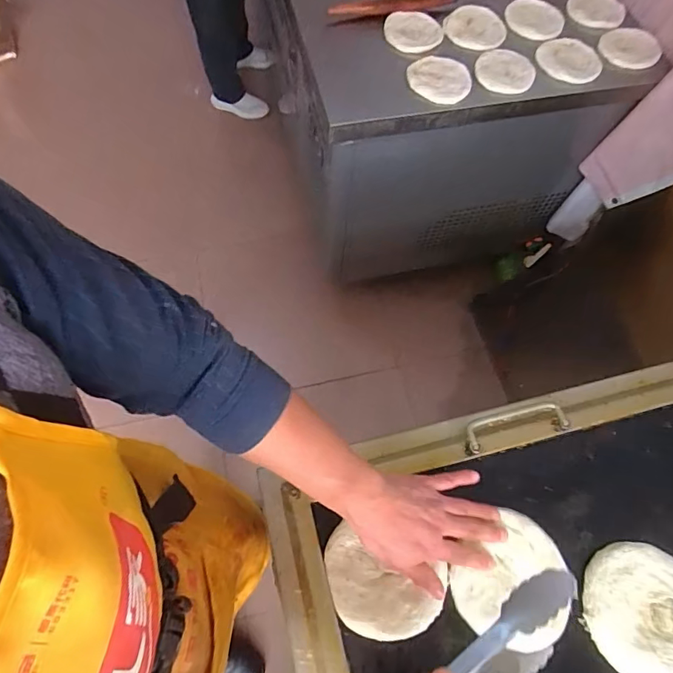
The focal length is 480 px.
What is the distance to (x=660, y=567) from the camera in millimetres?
543

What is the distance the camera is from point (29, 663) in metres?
0.209

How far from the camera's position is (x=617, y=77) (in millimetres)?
1013

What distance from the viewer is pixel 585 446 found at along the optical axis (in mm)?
607

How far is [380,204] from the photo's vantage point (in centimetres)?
144.9

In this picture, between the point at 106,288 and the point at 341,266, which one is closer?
the point at 106,288

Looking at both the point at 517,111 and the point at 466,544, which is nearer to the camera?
the point at 466,544

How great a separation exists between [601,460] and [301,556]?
38.6 centimetres

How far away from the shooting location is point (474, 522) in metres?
0.525

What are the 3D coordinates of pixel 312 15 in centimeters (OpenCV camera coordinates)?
(-5.5, -72.5, 107.0)

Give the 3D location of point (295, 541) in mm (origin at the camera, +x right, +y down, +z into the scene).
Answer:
(-46, 232, 542)

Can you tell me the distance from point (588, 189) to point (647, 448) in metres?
0.921

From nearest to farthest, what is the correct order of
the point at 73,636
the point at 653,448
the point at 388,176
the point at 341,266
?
the point at 73,636 → the point at 653,448 → the point at 388,176 → the point at 341,266

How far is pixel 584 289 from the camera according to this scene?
4.778 feet

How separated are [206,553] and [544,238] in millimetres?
1370

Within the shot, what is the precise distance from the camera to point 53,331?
0.873 feet

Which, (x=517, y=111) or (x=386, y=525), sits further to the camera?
(x=517, y=111)

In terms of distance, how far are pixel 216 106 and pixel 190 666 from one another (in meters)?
2.199

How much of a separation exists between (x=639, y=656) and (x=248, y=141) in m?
2.120

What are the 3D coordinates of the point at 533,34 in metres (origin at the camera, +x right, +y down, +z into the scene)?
(0.426, -0.653, 1.034)

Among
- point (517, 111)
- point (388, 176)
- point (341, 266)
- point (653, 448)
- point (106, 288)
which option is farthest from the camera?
point (341, 266)

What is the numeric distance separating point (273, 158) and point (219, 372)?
177.7 cm

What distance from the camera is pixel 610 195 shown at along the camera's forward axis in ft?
4.145
